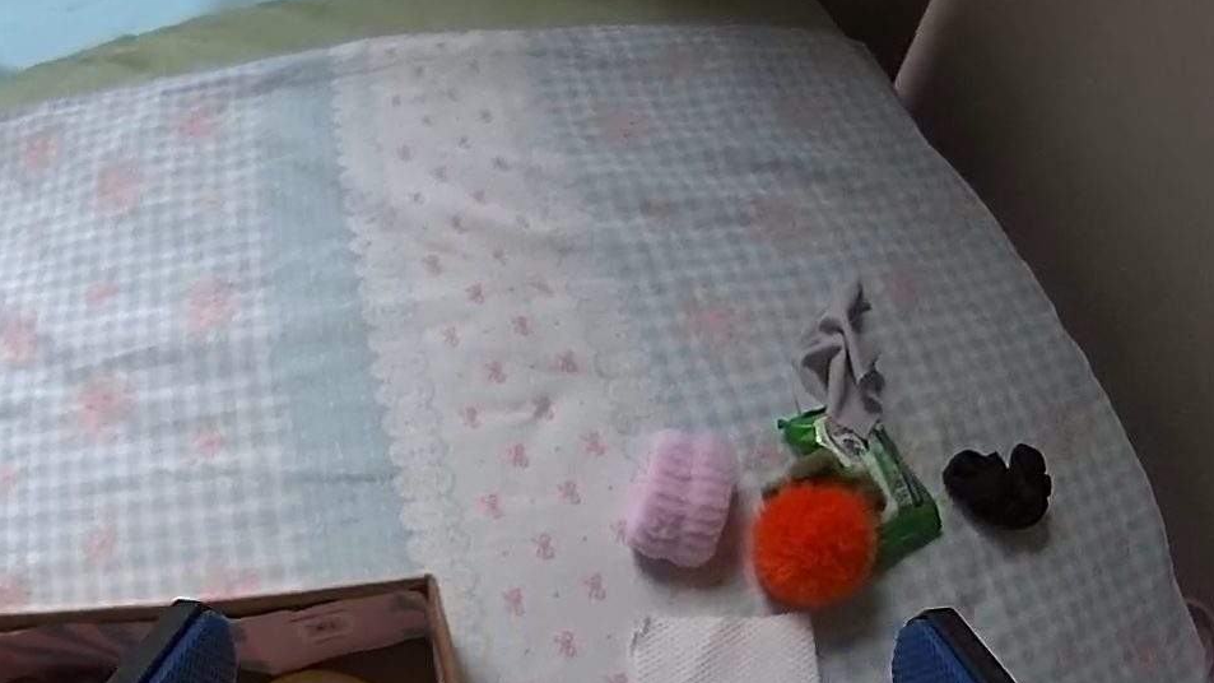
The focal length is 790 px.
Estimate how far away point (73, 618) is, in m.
0.324
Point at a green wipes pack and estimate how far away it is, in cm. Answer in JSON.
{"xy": [887, 482], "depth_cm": 46.8}
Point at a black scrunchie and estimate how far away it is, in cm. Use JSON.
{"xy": [998, 484], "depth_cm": 46.8}
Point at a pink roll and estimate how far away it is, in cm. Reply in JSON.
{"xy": [679, 497], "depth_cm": 44.4}
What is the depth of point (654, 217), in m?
0.595
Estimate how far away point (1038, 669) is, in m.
0.436
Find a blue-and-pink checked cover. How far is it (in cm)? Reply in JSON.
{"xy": [186, 373], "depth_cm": 50.0}
